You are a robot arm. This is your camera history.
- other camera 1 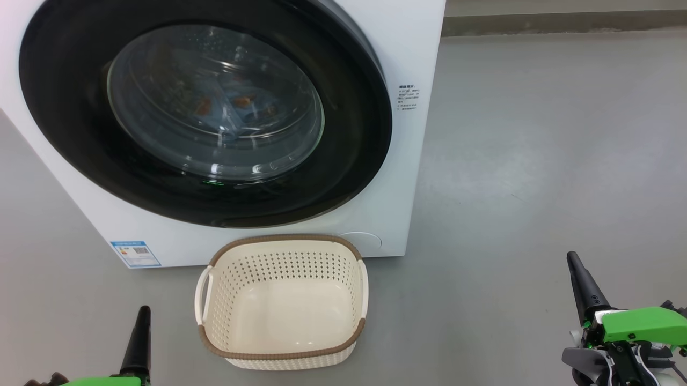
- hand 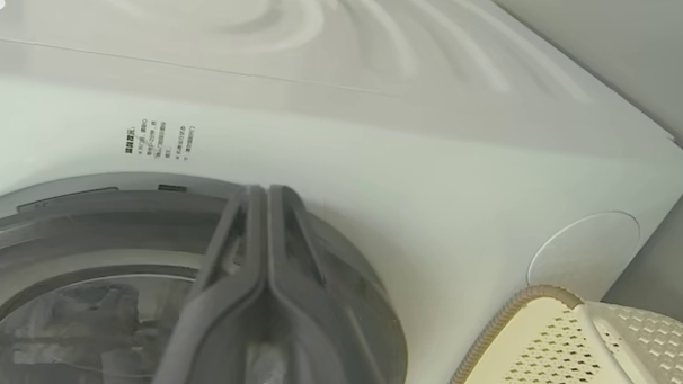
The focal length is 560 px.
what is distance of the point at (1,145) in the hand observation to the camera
13.7 inches
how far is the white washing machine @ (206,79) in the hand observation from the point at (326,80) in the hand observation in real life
4.1 inches
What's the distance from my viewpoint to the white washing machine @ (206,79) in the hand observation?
15.5 inches
